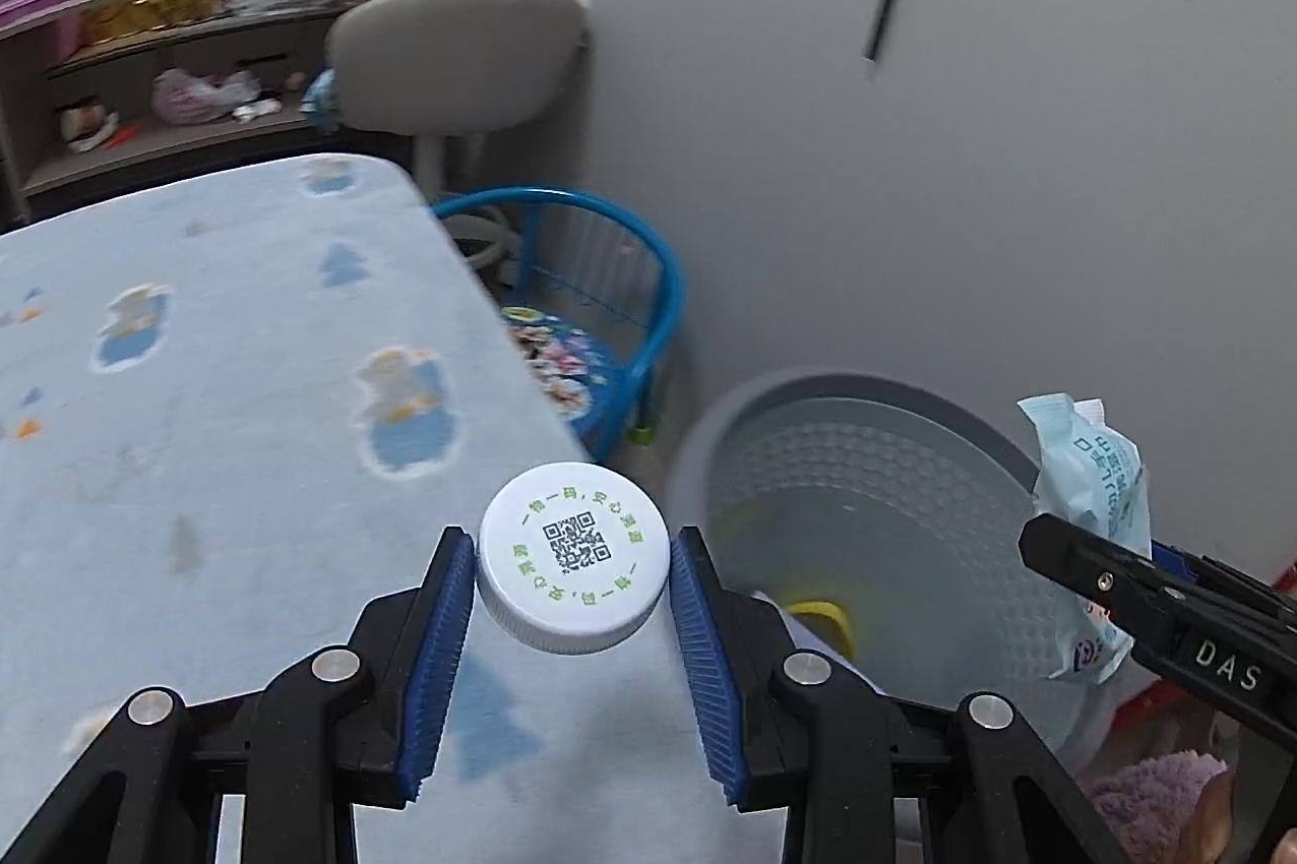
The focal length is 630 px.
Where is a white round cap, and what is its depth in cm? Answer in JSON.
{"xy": [574, 545], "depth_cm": 11.8}
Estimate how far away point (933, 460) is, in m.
0.349
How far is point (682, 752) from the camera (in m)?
0.198
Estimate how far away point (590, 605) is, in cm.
11.2
